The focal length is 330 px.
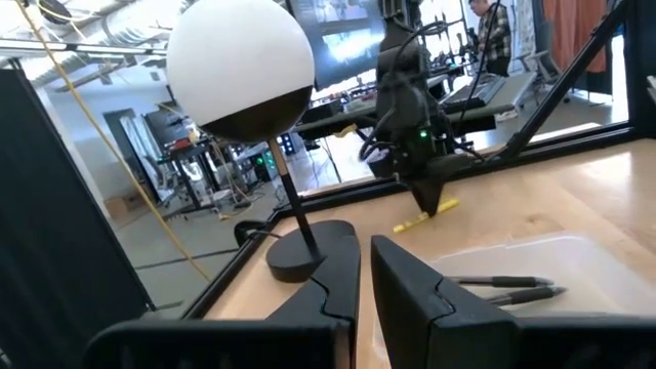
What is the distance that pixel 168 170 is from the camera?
14.991 ft

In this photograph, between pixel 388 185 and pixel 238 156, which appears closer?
pixel 388 185

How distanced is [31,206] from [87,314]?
68.1 cm

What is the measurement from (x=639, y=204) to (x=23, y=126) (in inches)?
102.33

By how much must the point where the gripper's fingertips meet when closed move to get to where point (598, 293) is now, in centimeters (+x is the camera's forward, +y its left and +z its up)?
(19.1, -23.5, -7.8)

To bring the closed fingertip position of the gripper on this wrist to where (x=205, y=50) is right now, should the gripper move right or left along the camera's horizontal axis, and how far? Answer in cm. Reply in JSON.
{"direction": "left", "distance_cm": 16.2}

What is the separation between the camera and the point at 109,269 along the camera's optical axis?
6.965 ft

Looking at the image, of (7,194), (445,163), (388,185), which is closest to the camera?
(445,163)

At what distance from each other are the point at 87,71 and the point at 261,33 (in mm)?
5003

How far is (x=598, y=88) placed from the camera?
3493 mm

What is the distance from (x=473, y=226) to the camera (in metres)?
0.483

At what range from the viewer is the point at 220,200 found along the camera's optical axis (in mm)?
4109

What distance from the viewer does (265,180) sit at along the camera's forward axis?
463.2cm

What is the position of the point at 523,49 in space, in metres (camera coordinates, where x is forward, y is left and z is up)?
(3.667, -2.148, 1.542)

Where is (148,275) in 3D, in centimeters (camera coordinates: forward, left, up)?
(295.4, 163.6, -78.2)

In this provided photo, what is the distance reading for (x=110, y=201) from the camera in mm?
4230

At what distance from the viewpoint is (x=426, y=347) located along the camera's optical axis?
61 mm

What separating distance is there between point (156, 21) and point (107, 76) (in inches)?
39.13

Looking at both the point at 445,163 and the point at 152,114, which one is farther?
the point at 152,114

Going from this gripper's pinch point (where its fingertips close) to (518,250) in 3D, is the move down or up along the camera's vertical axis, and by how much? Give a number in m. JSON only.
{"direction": "down", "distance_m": 0.056}

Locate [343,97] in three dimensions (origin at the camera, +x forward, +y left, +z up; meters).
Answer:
(1.280, -0.051, 0.347)

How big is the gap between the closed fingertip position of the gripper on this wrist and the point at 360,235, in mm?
469

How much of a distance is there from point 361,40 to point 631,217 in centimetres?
121.4

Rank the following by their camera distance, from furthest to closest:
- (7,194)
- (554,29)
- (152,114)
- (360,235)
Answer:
(152,114) → (554,29) → (7,194) → (360,235)

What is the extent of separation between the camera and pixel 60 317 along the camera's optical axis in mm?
1784

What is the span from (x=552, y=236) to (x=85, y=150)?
499.1 cm

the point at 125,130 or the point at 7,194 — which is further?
the point at 125,130
